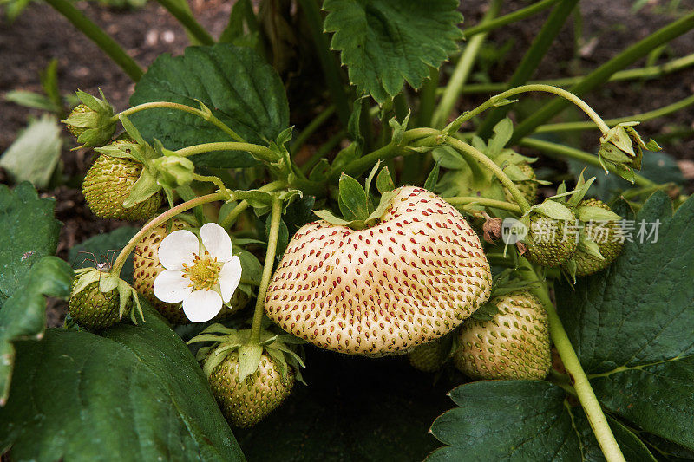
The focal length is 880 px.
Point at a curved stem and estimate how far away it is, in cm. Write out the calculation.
Location: (545, 90)
Edge pixels: (465, 113), (597, 113)
Apparent size = 597 - 465 = 132 px
Real size ≈ 3.1 cm
Distance = focal length × real size / apparent size = 880 × 3.1 / 132 = 20.7 cm
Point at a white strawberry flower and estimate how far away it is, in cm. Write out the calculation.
Location: (198, 271)
Edge pixels: (193, 322), (204, 224)
Apparent size = √((204 - 193)² + (322 - 224)²) = 99 px
Real size ≈ 2.4 cm
Distance = focal length × real size / apparent size = 880 × 2.4 / 99 = 21.3 cm
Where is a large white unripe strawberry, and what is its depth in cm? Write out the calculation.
Location: (381, 278)
Edge pixels: (265, 308), (483, 252)
Apparent size = √((483 - 265)² + (308 - 252)²) = 225 px
Real size ≈ 5.3 cm
Distance = focal length × real size / apparent size = 880 × 5.3 / 225 = 20.7 cm
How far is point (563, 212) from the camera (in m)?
0.209
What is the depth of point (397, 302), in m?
0.207
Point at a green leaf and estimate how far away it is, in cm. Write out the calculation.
Location: (520, 426)
Edge pixels: (437, 419), (642, 443)
Apparent size = √((642 - 437)² + (443 - 419)²) = 206 px
Real size ≈ 5.3 cm
Distance = focal length × real size / apparent size = 880 × 5.3 / 206 = 22.6 cm
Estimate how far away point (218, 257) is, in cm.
21.8
